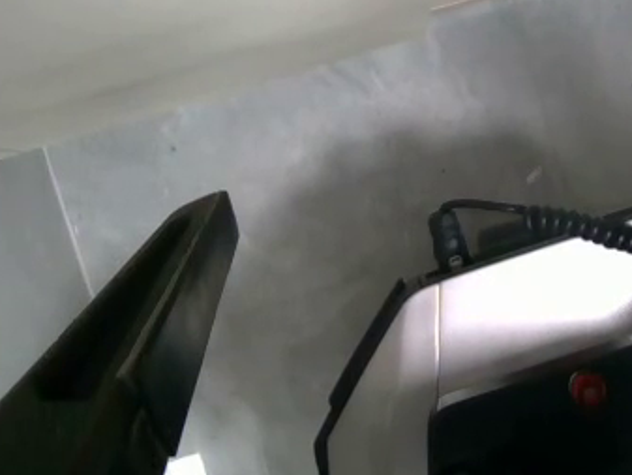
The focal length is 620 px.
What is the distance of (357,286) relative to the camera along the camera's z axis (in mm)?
707

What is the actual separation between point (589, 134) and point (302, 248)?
0.356 metres

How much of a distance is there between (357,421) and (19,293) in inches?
13.96

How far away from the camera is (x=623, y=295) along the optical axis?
0.445 metres

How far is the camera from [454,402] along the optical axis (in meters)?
0.479

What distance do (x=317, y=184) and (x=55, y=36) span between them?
13.99 inches

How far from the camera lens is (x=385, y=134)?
691 millimetres

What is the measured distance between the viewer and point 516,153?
2.223ft

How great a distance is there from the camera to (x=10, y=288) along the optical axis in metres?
0.628

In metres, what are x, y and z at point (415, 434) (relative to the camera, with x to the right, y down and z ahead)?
(0.080, 0.158, 0.481)

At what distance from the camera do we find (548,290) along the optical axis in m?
0.454

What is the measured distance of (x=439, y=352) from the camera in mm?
476

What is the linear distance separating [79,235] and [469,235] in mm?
450

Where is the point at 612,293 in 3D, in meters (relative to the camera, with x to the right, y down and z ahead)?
(0.231, 0.044, 0.446)

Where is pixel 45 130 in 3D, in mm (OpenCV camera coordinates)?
(-241, -97, 605)

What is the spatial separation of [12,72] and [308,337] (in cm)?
40.9

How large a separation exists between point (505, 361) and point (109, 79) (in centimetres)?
37.5

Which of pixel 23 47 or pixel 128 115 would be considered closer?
pixel 23 47

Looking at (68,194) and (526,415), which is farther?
(68,194)

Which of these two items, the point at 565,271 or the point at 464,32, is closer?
the point at 565,271

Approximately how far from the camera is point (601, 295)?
1.470 feet
